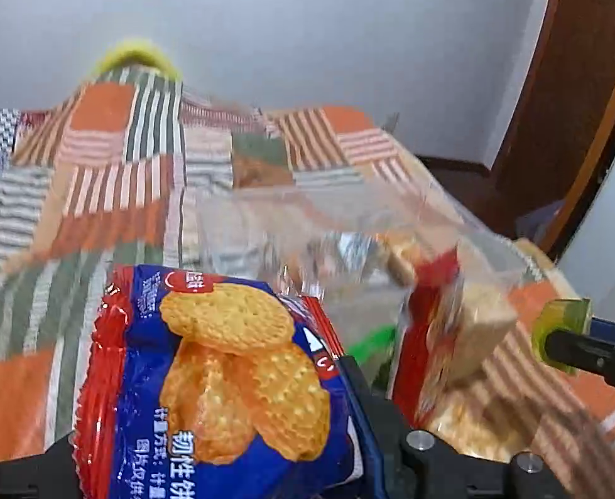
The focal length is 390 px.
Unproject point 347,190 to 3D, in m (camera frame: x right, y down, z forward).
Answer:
(0.068, -0.099, 0.643)

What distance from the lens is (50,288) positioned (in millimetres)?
297

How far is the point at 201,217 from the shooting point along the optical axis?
45.8 cm

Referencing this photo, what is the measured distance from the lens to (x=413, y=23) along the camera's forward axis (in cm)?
159.8

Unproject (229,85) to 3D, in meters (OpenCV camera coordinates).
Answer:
(-0.316, -0.708, 1.531)

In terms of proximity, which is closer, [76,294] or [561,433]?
[561,433]

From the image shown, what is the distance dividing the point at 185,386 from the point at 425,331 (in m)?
0.148

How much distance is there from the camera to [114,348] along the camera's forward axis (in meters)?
0.072

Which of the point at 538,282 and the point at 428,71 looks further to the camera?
the point at 428,71

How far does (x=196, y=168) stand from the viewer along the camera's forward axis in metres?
0.576

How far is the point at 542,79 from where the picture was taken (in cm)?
179.2

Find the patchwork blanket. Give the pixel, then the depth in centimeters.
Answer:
(2, 314), 26.6 centimeters

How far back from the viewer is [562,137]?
172.7cm

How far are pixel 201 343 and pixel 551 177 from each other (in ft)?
7.521

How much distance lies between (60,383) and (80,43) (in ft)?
4.848

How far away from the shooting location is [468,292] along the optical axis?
0.835 ft

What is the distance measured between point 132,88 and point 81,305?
0.614 meters

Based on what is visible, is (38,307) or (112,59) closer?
(38,307)
